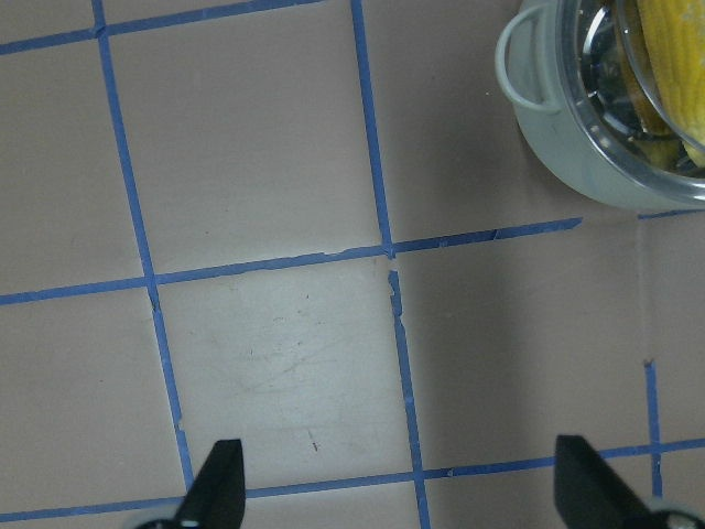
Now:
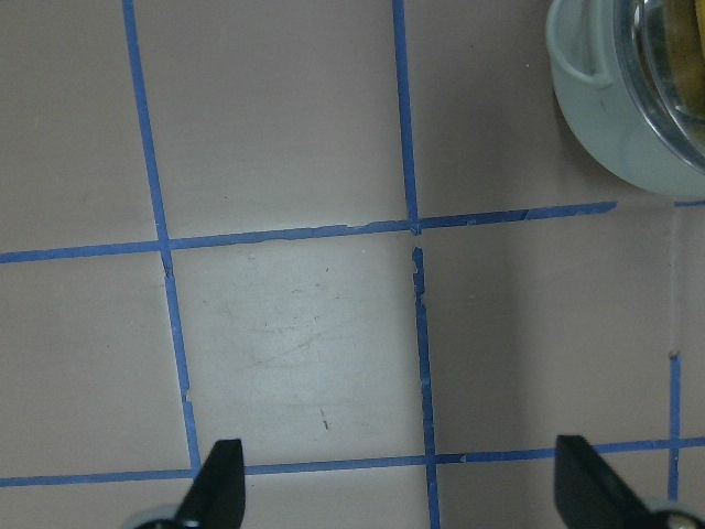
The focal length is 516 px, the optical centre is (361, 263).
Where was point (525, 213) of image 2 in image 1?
[495, 233]
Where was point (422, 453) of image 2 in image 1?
[410, 470]
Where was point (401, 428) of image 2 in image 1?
[388, 446]
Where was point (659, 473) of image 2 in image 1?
[642, 478]
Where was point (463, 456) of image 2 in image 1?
[450, 471]
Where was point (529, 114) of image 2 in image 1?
[492, 138]
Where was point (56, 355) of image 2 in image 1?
[52, 391]
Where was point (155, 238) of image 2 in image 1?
[142, 275]
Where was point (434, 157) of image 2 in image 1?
[404, 183]
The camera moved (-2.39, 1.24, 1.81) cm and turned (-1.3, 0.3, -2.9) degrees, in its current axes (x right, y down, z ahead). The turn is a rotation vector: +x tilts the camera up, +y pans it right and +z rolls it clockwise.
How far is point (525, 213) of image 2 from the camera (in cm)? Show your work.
Same point in image 1: (495, 233)
Lens distortion: small
Corrected for the turn = (495, 233) rotated by (1.3, -0.3, 2.9) degrees = (494, 228)
Disparity in x = 494 − 525 = -31 px
Pixels from centre = 494 − 361 = 133 px
Depth = (focal length × move right − pixels from centre × move ahead) / disparity = (516 × (-2.39) − 133 × 1.81) / (-31) = (-1233.24 − 240.73) / (-31) = -1473.97 / (-31) = 47.5 cm
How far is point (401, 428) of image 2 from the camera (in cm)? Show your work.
Same point in image 1: (388, 446)
Lens distortion: small
Corrected for the turn = (388, 446) rotated by (1.3, -0.3, 2.9) degrees = (376, 434)
Disparity in x = 376 − 401 = -25 px
Pixels from centre = 376 − 361 = 15 px
Depth = (focal length × move right − pixels from centre × move ahead) / disparity = (516 × (-2.39) − 15 × 1.81) / (-25) = (-1233.24 − 27.15) / (-25) = -1260.39 / (-25) = 50.4 cm
